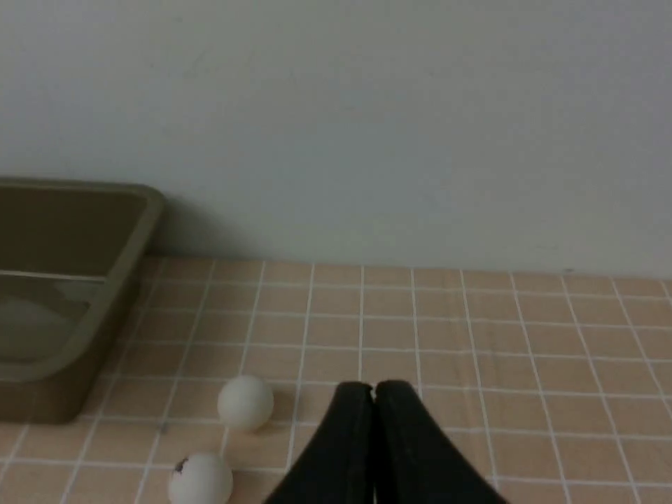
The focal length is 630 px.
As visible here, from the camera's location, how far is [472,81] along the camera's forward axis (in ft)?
1.662

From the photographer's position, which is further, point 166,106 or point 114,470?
point 166,106

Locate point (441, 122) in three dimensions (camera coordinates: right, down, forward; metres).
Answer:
(0.088, -0.108, 0.530)

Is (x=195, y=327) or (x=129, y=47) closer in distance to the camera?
(x=129, y=47)

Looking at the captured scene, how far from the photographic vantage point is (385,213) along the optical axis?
1.938 feet

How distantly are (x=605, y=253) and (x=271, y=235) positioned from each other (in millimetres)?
321

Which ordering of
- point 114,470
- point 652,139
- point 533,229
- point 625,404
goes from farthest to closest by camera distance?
point 533,229 > point 652,139 > point 625,404 > point 114,470

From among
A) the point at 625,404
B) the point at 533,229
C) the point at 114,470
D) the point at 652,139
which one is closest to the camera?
the point at 114,470

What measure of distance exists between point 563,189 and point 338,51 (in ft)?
0.762

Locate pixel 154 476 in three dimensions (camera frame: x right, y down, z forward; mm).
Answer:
(-123, 153, 435)

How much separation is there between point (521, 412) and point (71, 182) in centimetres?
42.5

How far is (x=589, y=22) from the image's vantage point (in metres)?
0.472

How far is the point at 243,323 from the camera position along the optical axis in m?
0.557

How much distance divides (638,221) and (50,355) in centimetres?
52.3

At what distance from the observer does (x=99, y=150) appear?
0.571 metres

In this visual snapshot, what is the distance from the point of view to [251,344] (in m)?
0.536

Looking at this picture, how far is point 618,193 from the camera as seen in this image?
0.561 metres

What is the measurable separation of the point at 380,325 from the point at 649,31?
31.2 centimetres

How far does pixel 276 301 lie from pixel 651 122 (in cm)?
35.2

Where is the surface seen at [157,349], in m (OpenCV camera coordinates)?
(-0.147, 0.081, 0.530)

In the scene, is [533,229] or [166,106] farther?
[533,229]

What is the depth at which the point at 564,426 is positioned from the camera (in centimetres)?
47.4

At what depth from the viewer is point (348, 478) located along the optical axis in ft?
0.268
